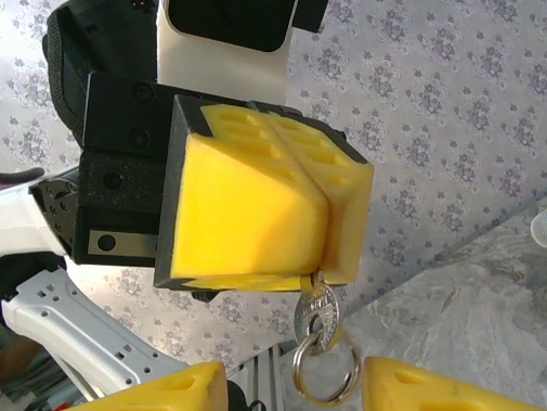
farthest of the spot at x=534, y=86 and the spot at x=225, y=87 ... The spot at x=534, y=86
the spot at x=120, y=293–the spot at x=534, y=86 distance ... 76.7 cm
measured depth of the spot at x=468, y=361 ... 43.6 cm
closer one (the spot at x=456, y=168, the spot at x=189, y=82) ... The spot at x=189, y=82
